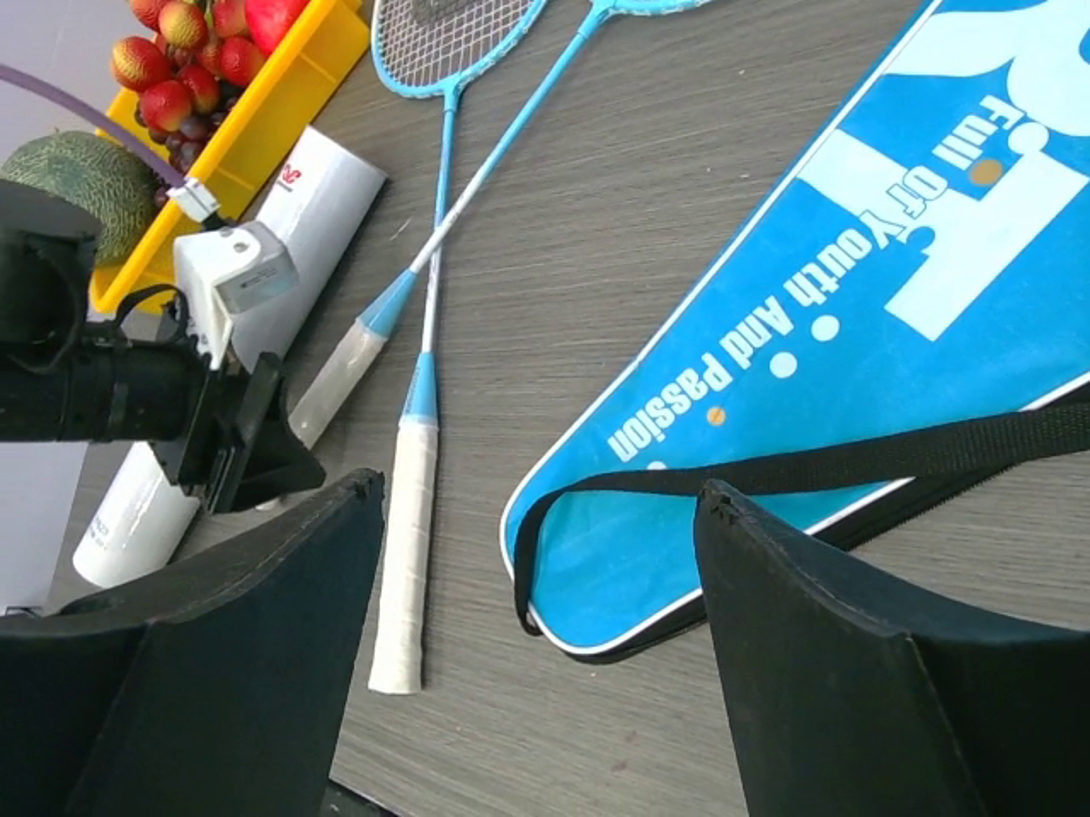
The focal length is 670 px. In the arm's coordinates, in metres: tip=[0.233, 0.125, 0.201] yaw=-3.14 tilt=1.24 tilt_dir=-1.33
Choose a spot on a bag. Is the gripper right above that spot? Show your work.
Bag: at (903, 293)
Spot straight below the gripper: (772, 548)
Offset right in the image ≈ 0.066 m
Offset up in the image ≈ 0.102 m
Image right, in the arm's axes = (cos(yaw), sin(yaw)) = (cos(-3.14), sin(-3.14)) = (-1.000, -0.002)
Image up, in the arm's axes = (-sin(yaw), cos(yaw)) = (0.002, -1.000)
Move = offset right × image right + offset up × image up = 0.066 × (-1.000, -0.002) + 0.102 × (0.002, -1.000) = (-0.066, -0.102) m
New position = tip + move = (0.233, 0.125) + (-0.066, -0.102) = (0.167, 0.023) m
Distance to move = √((-0.066)² + (-0.102)²) = 0.121 m
Lined up (within 0.02 m)? 0.121 ≥ 0.02, so no
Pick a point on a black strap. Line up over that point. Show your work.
Black strap: at (1000, 441)
Spot straight below the gripper: (772, 548)
Offset right in the image ≈ 0.090 m
Offset up in the image ≈ 0.035 m
Image right, in the arm's axes = (cos(yaw), sin(yaw)) = (cos(-3.14), sin(-3.14)) = (-1.000, -0.002)
Image up, in the arm's axes = (-sin(yaw), cos(yaw)) = (0.002, -1.000)
Move = offset right × image right + offset up × image up = 0.090 × (-1.000, -0.002) + 0.035 × (0.002, -1.000) = (-0.090, -0.035) m
New position = tip + move = (0.233, 0.125) + (-0.090, -0.035) = (0.143, 0.090) m
Distance to move = √((-0.090)² + (-0.035)²) = 0.097 m
Already lined up (within 0.02 m)? 0.097 ≥ 0.02, so no
